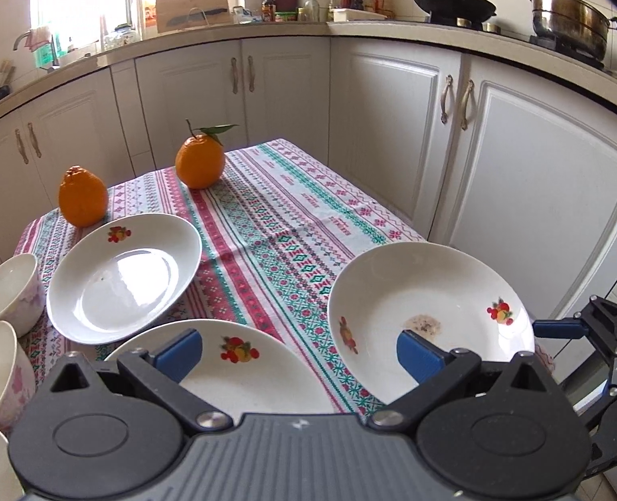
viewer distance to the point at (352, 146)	117.7 cm
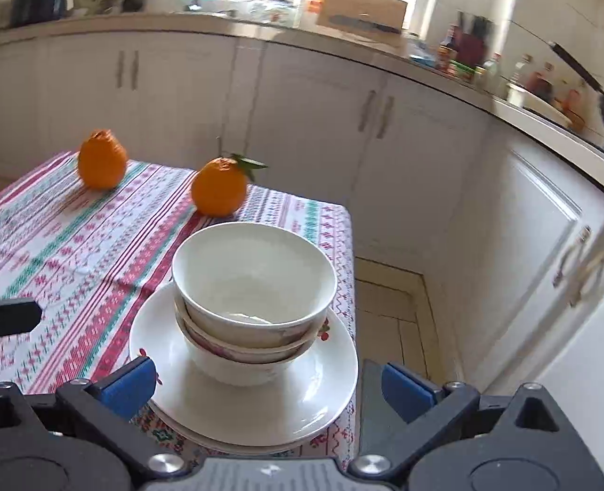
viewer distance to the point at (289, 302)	25.7 cm
